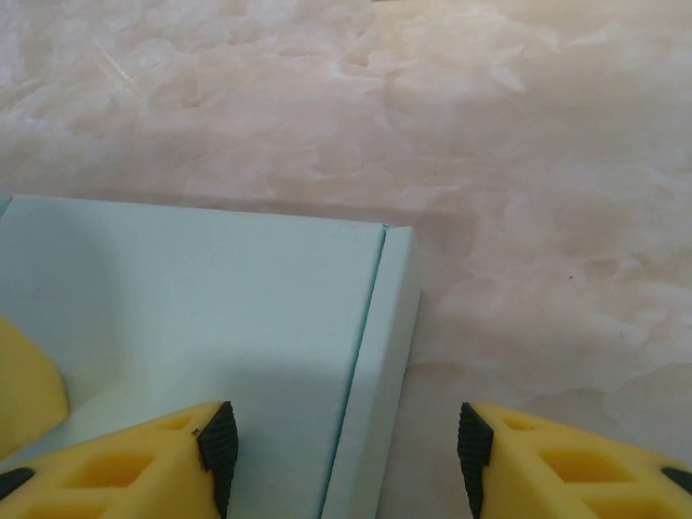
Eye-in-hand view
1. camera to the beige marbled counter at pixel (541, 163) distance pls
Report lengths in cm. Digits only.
14.9
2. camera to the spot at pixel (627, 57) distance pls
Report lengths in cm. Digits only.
15.8
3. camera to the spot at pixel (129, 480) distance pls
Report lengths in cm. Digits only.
7.1
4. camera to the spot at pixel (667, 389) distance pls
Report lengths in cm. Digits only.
11.1
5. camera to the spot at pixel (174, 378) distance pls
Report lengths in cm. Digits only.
10.6
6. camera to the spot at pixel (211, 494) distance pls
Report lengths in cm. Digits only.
7.9
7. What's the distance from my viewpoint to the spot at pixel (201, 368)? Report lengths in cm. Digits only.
10.6
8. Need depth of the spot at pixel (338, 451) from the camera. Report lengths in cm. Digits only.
9.0
